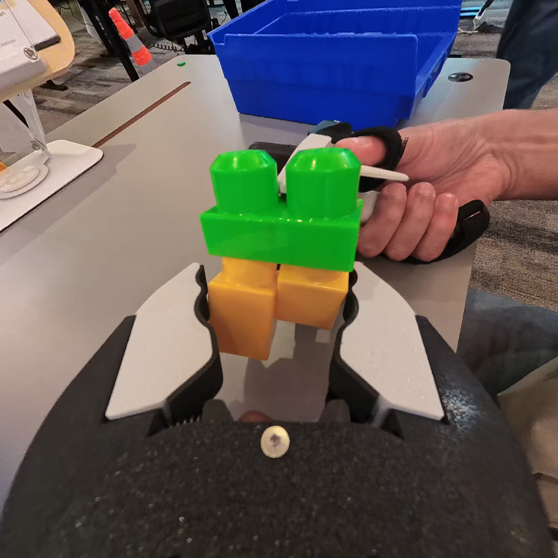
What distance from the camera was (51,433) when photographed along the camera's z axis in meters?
0.054

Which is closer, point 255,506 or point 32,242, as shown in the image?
point 255,506

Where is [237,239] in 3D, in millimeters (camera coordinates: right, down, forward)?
(-16, -16, 93)

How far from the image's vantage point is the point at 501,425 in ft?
0.182

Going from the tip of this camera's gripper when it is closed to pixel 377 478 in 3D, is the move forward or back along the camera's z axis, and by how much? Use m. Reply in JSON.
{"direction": "back", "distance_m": 0.099}

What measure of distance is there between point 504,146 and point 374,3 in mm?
388

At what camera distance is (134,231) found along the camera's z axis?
28.7cm

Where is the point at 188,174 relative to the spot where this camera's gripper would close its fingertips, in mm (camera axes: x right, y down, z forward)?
(-129, -141, 194)

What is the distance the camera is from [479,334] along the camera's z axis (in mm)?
309

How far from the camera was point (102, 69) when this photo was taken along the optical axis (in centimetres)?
318.2

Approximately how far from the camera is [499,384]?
27.9cm

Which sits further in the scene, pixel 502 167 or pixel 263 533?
pixel 502 167

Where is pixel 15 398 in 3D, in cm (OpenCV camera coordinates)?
(-22.0, 9.9, 19.6)

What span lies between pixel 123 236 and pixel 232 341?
0.250 meters

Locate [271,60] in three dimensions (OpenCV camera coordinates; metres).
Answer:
(-0.009, -0.290, 0.311)

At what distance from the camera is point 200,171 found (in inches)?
13.27

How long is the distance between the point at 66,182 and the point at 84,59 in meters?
5.206

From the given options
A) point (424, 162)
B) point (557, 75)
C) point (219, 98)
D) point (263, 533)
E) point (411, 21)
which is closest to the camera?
point (263, 533)

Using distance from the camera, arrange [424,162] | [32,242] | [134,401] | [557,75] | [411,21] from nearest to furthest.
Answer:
[134,401] → [424,162] → [32,242] → [411,21] → [557,75]

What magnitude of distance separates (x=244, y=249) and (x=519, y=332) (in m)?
0.390

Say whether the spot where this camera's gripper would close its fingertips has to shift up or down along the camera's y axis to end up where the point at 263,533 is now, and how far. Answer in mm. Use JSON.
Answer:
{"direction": "down", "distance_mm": 51}

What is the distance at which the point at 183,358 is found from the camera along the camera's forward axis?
0.071m

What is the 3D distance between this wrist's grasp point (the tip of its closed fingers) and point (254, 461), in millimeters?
107

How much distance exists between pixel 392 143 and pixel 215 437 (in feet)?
0.543

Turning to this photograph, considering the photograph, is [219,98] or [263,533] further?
[219,98]

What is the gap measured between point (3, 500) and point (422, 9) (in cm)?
69.6

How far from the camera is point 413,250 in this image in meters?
0.179
